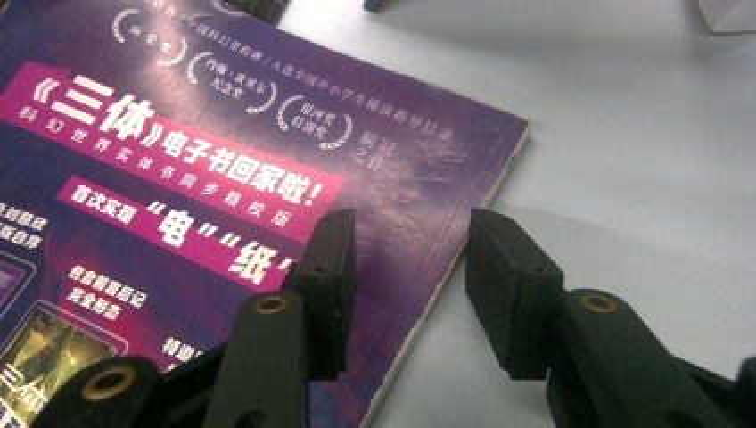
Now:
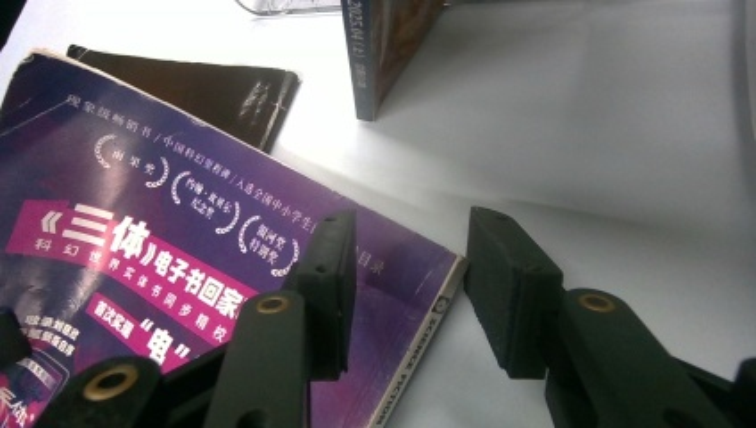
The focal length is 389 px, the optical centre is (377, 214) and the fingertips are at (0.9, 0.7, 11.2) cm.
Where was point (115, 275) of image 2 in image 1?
[103, 157]
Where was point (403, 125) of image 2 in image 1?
[409, 16]
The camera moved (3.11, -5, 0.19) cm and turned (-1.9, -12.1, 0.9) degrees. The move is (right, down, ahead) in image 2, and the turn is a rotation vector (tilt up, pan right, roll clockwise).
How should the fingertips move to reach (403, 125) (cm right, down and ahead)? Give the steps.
In image 1: (409, 16)
Lens distortion: small
Corrected for the turn = (409, 16) rotated by (1.9, 12.1, -0.9) degrees = (492, -10)
Parallax in y = -10 - 125 = -135 px
Pixels from centre = -10 - 214 = -224 px
Depth = (focal length * move down - pixels from centre * move ahead) / parallax = (389 * (-5) - (-224) * 0.19) / (-135) = (-1945 - (-42.56)) / (-135) = -1902.44 / (-135) = 14.1 cm
Right of the camera = (x - centre x) * depth / focal length = (403 - 377) * 14.1 / 389 = 0.9 cm
Down from the camera = (y - centre y) * depth / focal length = (125 - 214) * 14.1 / 389 = -3.2 cm
Offset = (right, down, depth) - fingertips = (0.9, -3.2, 14.1) - (0.9, 0.7, 11.2) = (0.0, -3.9, 2.9) cm
Would the fingertips close on that exact spot? no
